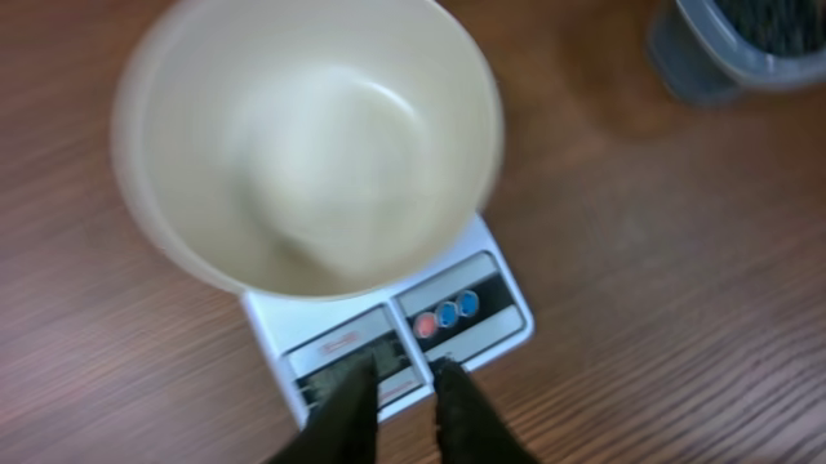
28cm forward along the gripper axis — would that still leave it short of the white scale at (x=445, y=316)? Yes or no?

No

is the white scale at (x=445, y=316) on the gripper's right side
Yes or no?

Yes

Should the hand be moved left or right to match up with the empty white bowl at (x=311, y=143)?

Left

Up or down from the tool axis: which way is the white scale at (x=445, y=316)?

Down

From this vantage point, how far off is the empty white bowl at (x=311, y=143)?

25.5cm

